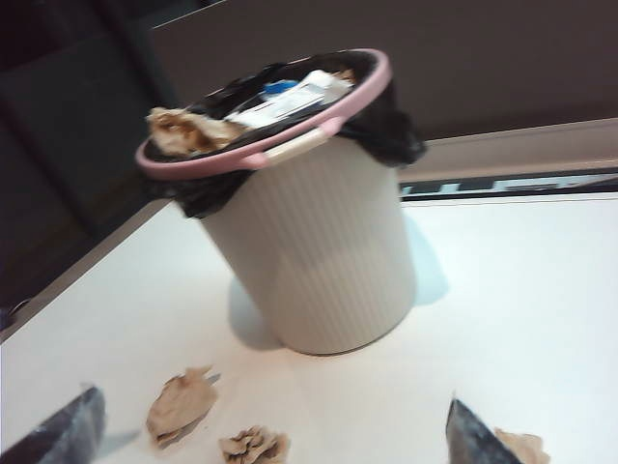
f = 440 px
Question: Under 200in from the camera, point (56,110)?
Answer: Yes.

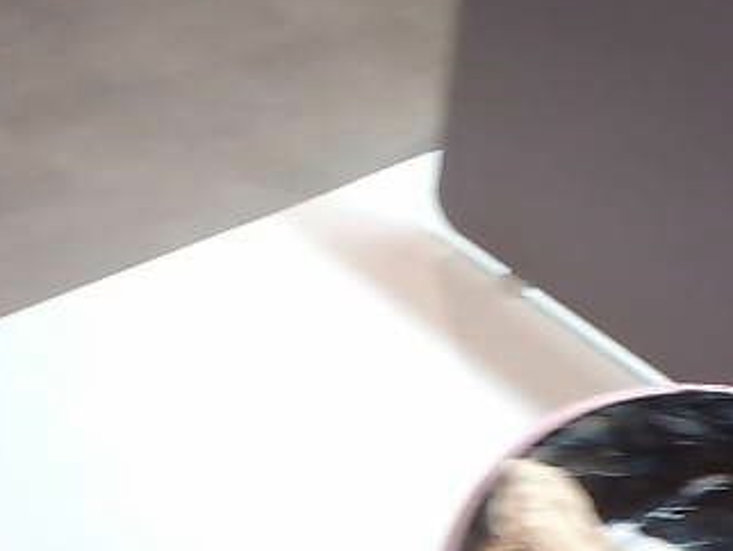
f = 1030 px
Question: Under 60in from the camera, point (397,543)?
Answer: Yes.

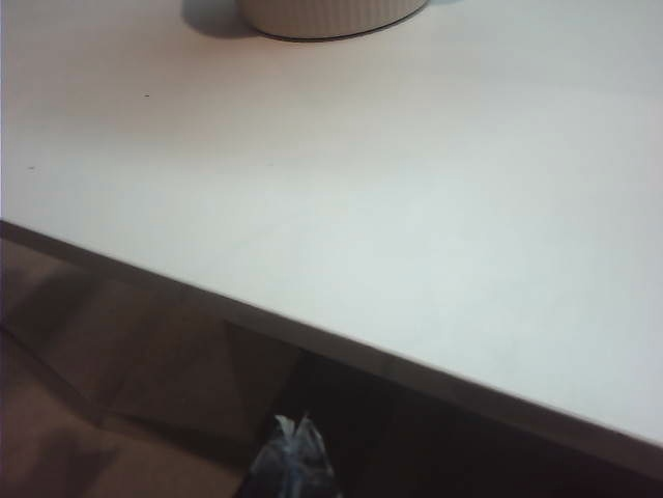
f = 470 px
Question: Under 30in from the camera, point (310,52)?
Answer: Yes.

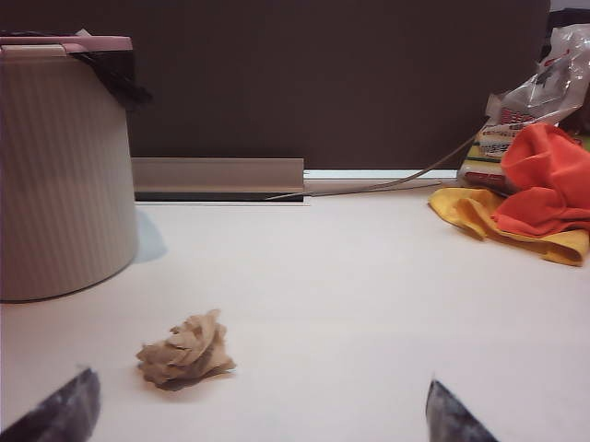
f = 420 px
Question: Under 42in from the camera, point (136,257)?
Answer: Yes.

